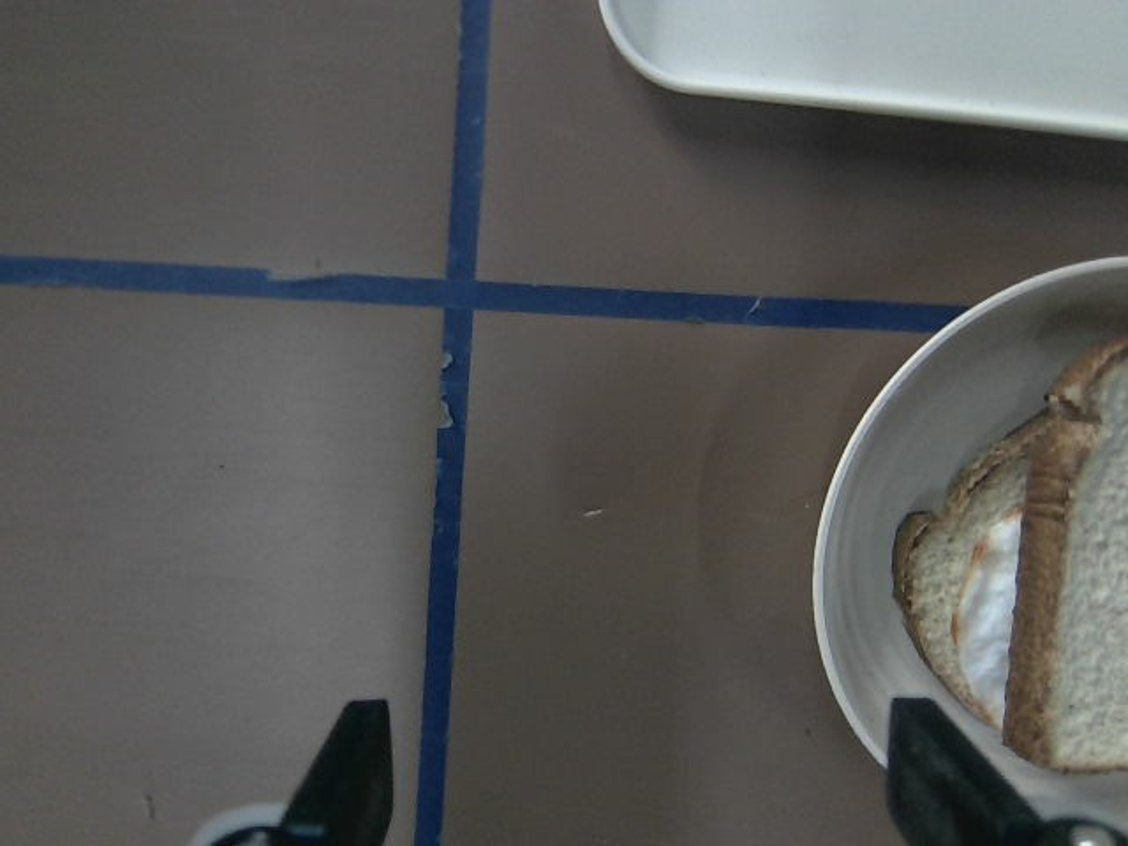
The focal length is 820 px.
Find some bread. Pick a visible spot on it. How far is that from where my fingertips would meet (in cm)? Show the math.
Where the fingertips would meet: pixel (632, 719), depth: about 16.0 cm
Bread: pixel (1067, 686), depth: about 24.3 cm
Ahead = object depth - fingertip depth = 24.3 - 16.0 = 8.3 cm
Right of the fingertips: about 13.6 cm
Down from the fingertips: about 2.0 cm
Distance = sqrt(ahead^2 + right^2 + down^2) = sqrt(8.3^2 + 13.6^2 + 2.0^2) = 16.1 cm
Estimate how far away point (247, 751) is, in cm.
29.2
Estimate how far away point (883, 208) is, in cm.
27.0
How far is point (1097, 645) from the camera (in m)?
0.244
